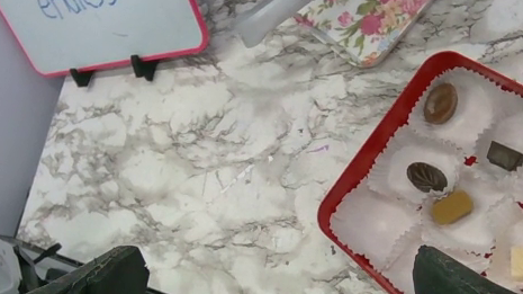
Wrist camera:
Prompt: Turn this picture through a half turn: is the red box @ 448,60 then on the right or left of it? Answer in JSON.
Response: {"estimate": "left"}

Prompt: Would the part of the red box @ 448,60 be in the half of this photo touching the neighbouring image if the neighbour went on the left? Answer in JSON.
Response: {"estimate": "no"}

